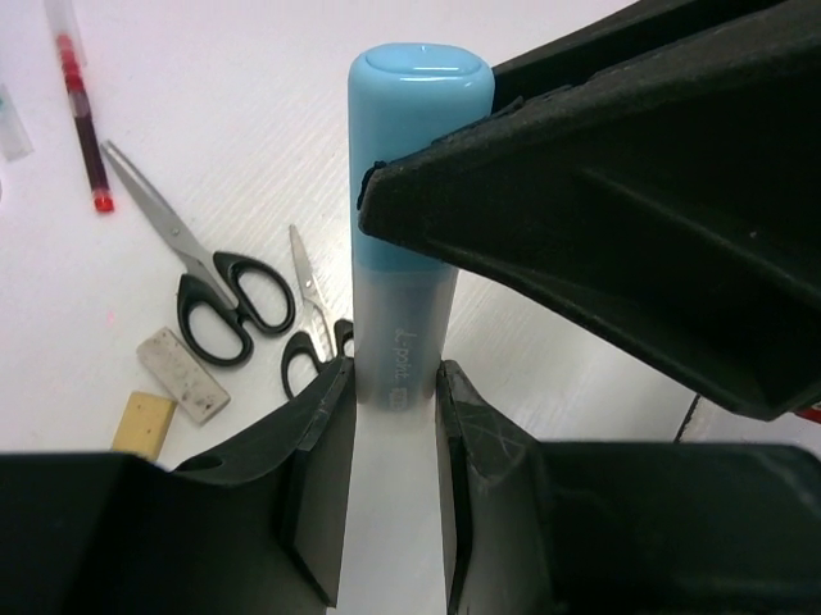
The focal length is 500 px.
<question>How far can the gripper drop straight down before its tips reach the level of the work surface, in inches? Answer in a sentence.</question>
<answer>The drop is 5.9 inches.</answer>
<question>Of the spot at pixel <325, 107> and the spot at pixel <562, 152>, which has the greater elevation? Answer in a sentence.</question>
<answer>It's the spot at pixel <562, 152>.</answer>
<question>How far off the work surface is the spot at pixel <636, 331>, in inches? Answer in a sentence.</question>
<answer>It's 8.8 inches up.</answer>
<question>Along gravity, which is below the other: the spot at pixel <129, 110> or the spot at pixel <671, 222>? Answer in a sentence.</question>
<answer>It's the spot at pixel <129, 110>.</answer>
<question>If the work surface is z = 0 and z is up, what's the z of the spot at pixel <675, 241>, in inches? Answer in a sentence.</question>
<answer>Its height is 9.2 inches.</answer>
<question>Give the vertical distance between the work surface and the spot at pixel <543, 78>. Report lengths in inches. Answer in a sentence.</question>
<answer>Its height is 9.0 inches.</answer>
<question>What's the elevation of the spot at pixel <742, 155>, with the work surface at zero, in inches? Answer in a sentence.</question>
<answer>Its height is 9.7 inches.</answer>
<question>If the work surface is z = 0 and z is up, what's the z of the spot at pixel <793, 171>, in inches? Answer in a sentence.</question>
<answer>Its height is 9.8 inches.</answer>
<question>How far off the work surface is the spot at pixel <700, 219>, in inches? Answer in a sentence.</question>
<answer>Its height is 9.4 inches.</answer>
